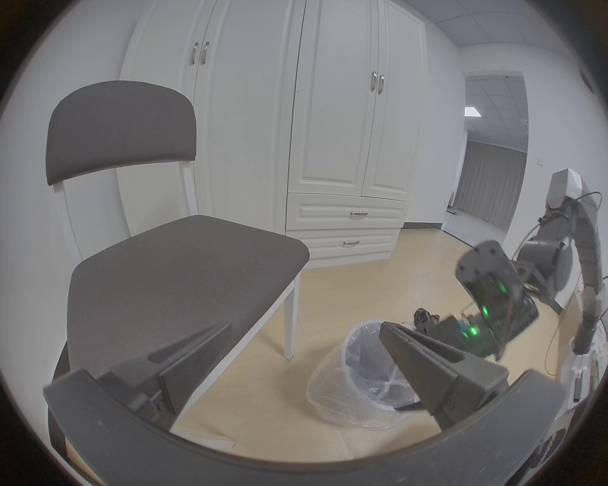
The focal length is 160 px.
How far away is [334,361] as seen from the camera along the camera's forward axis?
0.292 meters

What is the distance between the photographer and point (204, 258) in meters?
0.231

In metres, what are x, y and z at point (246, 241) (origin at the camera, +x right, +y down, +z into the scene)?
(-0.105, -0.005, 0.292)

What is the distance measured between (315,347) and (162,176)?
0.908 metres

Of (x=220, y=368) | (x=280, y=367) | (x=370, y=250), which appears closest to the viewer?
(x=220, y=368)

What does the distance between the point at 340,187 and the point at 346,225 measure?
0.706ft

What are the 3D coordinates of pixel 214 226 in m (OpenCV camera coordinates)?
(-0.204, -0.041, 0.347)

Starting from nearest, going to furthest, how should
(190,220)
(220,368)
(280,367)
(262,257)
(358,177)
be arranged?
(220,368) < (262,257) < (190,220) < (280,367) < (358,177)

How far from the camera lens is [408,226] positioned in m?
1.863

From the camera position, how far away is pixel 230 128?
0.527 metres

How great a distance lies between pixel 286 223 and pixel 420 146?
0.939 meters

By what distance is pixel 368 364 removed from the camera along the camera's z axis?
0.346 metres

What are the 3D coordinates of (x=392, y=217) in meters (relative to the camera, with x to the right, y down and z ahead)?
(0.560, -0.168, 0.953)

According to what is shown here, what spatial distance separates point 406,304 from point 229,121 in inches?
46.19

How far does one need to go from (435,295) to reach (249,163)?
4.011 ft

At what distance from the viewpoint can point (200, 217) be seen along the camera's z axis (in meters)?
0.389

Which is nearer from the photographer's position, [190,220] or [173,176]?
[190,220]

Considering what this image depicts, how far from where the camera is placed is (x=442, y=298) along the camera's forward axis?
781mm

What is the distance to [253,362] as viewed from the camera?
462mm

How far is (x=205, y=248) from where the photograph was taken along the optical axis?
0.257 m

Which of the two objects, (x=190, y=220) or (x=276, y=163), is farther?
(x=276, y=163)

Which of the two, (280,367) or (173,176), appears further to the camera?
(173,176)

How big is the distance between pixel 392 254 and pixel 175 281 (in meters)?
1.373
